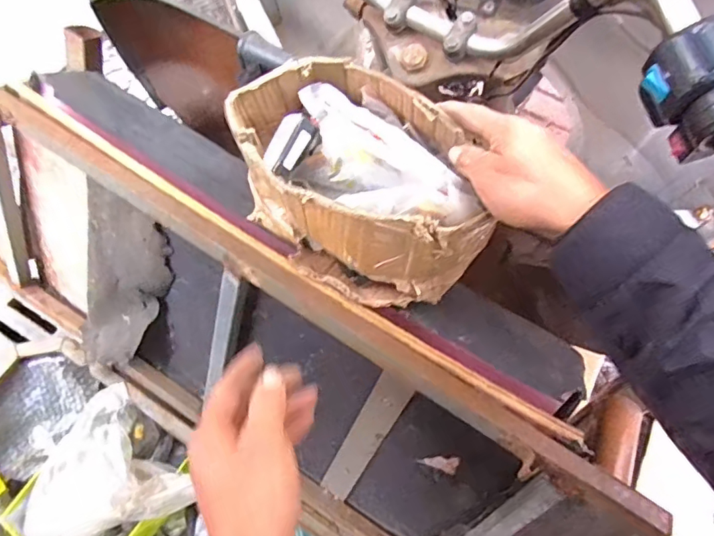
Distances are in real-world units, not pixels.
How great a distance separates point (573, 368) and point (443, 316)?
129 millimetres

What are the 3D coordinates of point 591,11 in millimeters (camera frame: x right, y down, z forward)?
(198, -217, 430)

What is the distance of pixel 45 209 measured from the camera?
0.650 m

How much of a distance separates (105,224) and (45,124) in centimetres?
11.2

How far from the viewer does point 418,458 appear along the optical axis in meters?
0.519

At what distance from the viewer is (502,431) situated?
411 mm

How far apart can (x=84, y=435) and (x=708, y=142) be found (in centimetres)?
71.9

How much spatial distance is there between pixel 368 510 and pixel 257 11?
797 mm

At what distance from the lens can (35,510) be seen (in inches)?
24.93

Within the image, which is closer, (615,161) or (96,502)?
(96,502)

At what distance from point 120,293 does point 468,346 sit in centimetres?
41.1

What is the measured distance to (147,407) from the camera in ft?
2.223

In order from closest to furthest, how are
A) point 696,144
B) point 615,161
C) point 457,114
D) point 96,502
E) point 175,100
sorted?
point 696,144, point 457,114, point 96,502, point 175,100, point 615,161

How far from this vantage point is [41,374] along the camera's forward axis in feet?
2.348

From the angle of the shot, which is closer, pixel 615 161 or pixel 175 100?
pixel 175 100

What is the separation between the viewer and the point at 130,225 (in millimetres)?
539

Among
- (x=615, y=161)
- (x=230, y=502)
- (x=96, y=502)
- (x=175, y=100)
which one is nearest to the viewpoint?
(x=230, y=502)

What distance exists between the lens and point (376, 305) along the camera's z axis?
45.9 cm

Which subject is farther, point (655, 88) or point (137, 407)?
point (137, 407)

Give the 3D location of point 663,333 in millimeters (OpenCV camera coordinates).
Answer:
(187, 40, 311)

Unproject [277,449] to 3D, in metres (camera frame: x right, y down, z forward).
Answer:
(-0.052, 0.118, 0.332)

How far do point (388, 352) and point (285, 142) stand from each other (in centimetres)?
19.9

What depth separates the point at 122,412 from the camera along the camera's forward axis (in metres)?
0.664
